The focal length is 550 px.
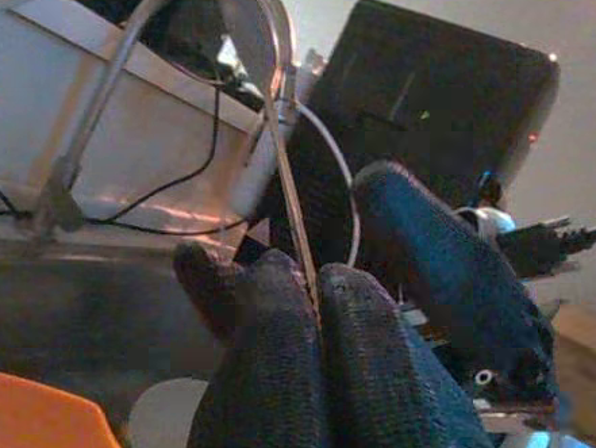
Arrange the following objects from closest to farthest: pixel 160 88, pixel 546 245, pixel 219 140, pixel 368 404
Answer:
pixel 368 404, pixel 546 245, pixel 160 88, pixel 219 140

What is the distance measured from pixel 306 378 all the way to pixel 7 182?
1.873 feet

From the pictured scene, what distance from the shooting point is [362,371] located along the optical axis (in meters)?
0.07

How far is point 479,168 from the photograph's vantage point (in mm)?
693

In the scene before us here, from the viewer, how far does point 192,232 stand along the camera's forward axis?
0.86 m

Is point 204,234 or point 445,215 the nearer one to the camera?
point 445,215

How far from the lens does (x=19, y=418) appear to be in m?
0.22

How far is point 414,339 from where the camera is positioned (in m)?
0.07

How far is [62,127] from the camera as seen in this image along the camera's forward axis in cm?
56.0

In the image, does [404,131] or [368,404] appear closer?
[368,404]

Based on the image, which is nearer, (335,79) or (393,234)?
(393,234)

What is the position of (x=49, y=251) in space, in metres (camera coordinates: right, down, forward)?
(-0.255, 0.028, 0.539)

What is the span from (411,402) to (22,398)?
0.22 metres

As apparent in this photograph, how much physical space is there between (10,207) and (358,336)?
0.56 m

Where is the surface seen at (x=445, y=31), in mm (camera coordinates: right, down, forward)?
(186, -245, 716)

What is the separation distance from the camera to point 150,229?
78.6 centimetres

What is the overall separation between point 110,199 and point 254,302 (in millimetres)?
669

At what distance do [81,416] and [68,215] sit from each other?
0.35 meters

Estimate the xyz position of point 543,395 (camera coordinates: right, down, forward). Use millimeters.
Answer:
(66, 47, 151)

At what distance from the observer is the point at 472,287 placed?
0.486 ft

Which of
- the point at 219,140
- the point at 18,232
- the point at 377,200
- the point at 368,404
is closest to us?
the point at 368,404

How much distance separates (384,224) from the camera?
142mm
